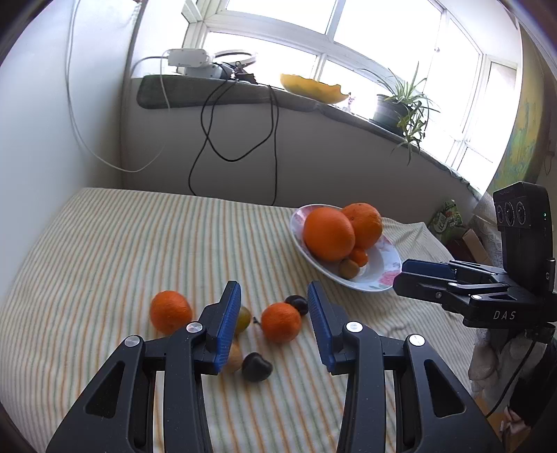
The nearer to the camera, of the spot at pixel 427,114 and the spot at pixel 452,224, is the spot at pixel 427,114.
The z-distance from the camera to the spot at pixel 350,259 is 284 mm.
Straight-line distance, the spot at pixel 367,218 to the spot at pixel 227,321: 255 mm.
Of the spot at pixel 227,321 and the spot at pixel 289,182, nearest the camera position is the spot at pixel 227,321.
